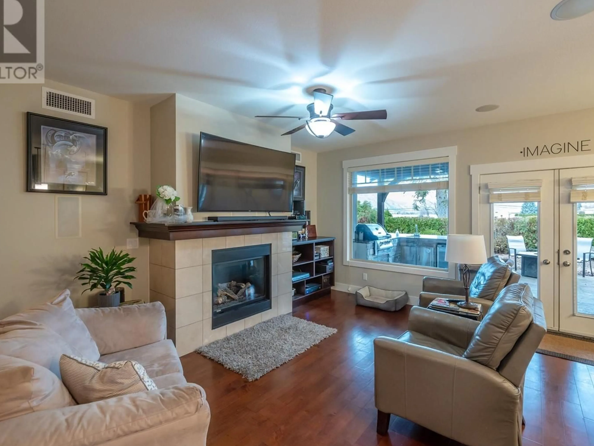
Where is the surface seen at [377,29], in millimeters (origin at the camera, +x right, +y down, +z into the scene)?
(513, -1220, 1744)

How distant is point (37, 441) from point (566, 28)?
3224mm

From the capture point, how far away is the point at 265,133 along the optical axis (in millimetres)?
3783

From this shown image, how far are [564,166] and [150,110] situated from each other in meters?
4.72

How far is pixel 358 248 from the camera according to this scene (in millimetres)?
4964

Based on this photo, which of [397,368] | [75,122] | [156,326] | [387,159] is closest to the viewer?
[397,368]

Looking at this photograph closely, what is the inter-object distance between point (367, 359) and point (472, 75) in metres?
2.70

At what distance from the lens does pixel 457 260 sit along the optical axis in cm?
236

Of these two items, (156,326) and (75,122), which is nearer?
(156,326)

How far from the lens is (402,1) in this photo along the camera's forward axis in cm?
149

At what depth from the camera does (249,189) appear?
3.54 metres

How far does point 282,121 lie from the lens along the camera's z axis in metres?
3.67

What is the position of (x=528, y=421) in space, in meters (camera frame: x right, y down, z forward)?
(1.55, 1.32, 1.79)

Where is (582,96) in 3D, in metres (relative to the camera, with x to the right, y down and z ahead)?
(2.85, -1.26, 2.61)

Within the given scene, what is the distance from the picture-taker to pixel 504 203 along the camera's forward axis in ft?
11.3

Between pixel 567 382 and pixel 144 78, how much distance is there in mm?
4415

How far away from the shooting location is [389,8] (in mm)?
1555

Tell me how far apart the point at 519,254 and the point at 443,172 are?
1.43 m

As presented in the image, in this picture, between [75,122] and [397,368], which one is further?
[75,122]

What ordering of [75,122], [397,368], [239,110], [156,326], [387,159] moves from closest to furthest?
[397,368], [156,326], [75,122], [239,110], [387,159]

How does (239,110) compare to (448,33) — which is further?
(239,110)

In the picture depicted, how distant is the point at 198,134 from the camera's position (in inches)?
123

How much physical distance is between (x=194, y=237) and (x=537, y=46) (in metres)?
3.17
